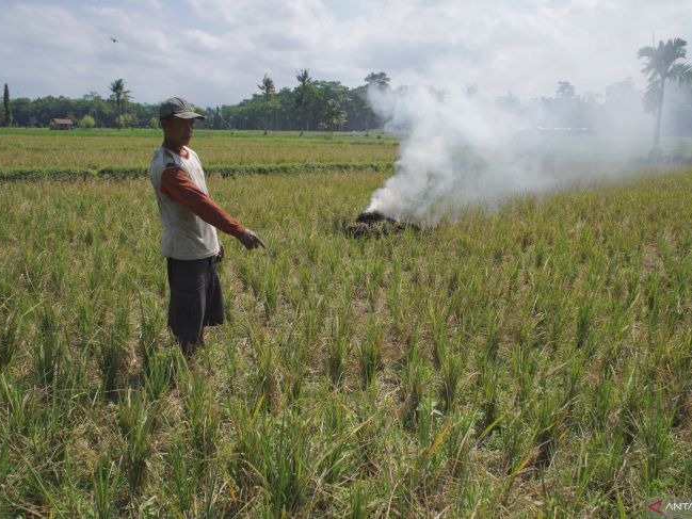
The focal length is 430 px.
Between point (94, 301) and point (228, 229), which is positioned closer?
point (228, 229)

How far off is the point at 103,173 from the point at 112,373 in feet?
34.4

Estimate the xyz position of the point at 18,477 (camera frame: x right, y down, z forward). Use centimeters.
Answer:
(-124, 83, 165)

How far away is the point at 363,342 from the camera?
2760mm

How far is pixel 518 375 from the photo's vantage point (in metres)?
2.47

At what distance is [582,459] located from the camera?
1.90 m

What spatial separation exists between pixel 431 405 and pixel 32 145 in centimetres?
2066

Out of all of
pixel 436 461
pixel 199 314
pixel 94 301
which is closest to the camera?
pixel 436 461

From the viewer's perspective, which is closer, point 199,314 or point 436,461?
point 436,461

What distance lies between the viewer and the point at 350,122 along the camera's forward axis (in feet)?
192

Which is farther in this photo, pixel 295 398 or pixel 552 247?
pixel 552 247

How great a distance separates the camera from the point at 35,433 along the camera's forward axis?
1762 millimetres

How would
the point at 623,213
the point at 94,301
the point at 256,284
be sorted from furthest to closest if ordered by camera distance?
the point at 623,213, the point at 256,284, the point at 94,301

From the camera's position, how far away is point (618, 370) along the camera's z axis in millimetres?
2580

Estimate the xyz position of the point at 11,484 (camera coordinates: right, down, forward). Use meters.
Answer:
(-1.21, 0.81, 1.57)

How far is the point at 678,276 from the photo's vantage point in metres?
4.13

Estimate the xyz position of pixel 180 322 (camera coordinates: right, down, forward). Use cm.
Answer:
(-99, 38, 260)

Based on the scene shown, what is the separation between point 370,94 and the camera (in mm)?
8710

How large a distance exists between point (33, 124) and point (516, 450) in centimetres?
8799

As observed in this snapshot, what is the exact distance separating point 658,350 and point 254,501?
8.00ft

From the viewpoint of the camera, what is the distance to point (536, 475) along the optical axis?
194cm

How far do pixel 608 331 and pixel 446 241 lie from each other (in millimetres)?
2561

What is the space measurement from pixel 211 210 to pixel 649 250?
18.4ft
